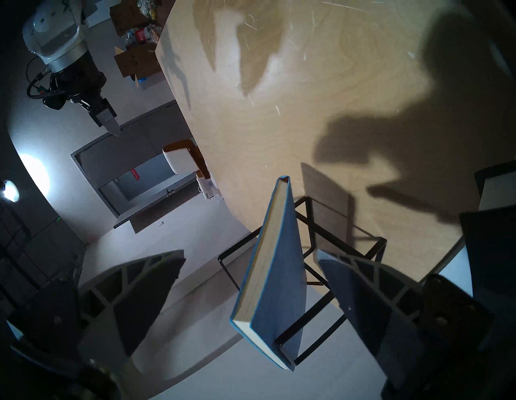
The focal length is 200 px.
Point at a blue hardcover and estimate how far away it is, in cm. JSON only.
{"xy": [282, 304], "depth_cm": 15.9}
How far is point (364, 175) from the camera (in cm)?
16.8
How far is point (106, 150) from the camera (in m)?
3.12
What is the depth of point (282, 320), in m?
0.16
